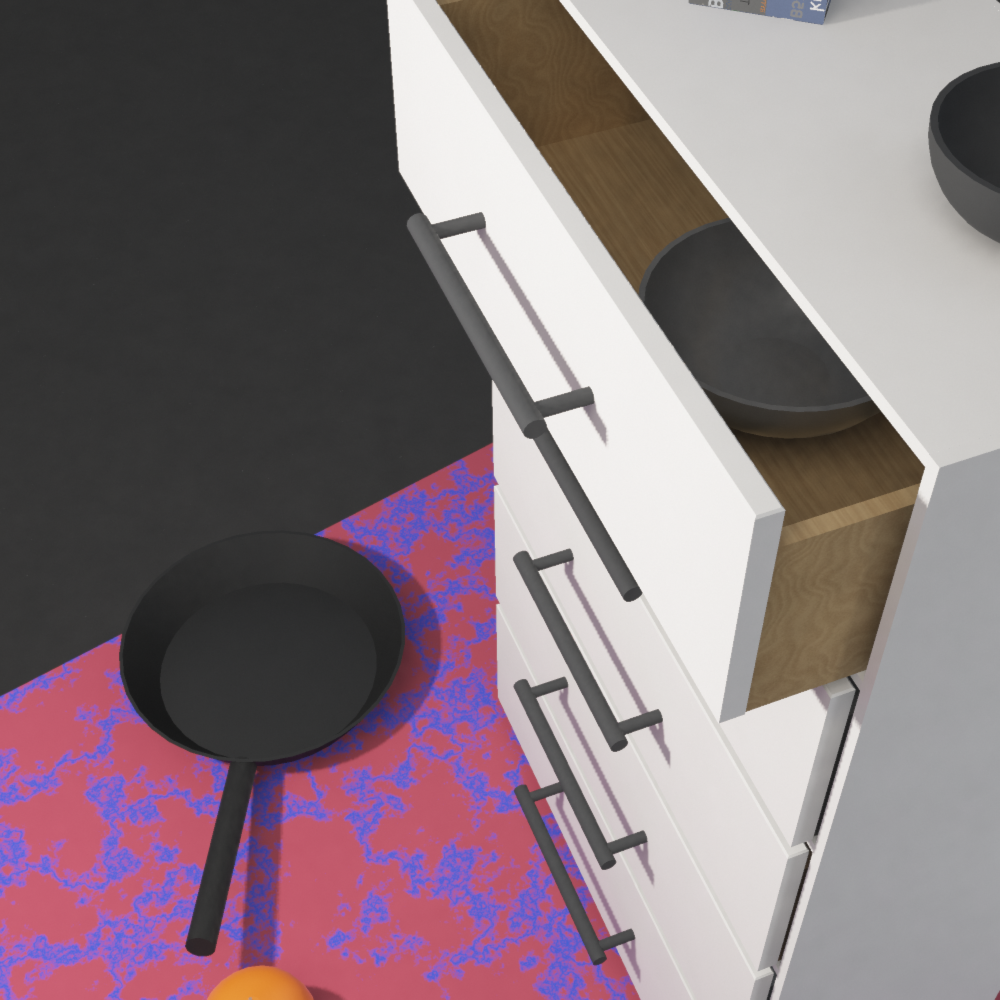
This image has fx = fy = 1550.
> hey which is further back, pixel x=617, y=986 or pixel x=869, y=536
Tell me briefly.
Looking at pixel x=617, y=986 and pixel x=869, y=536, the one further back is pixel x=617, y=986.
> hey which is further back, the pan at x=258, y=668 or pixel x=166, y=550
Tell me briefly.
Looking at the pan at x=258, y=668 and pixel x=166, y=550, the one further back is pixel x=166, y=550.
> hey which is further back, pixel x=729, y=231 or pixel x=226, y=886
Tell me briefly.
Looking at pixel x=729, y=231 and pixel x=226, y=886, the one further back is pixel x=226, y=886.
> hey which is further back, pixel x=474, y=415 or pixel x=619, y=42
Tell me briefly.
Looking at pixel x=474, y=415 and pixel x=619, y=42, the one further back is pixel x=474, y=415.
